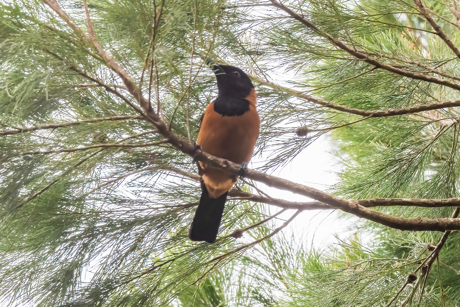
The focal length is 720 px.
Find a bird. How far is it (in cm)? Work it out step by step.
Position in the image: (225, 144)
Opposite edges: (204, 240), (239, 69)
Apparent size = √((239 - 204)² + (240 - 69)²) = 175 px
Physical size ≈ 22.0 cm
Depth = focal length · physical size / apparent size = 720 · 22.0 / 175 = 90.5 cm
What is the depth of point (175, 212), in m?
0.892
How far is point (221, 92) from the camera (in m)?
0.935
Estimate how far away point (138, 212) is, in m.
0.855
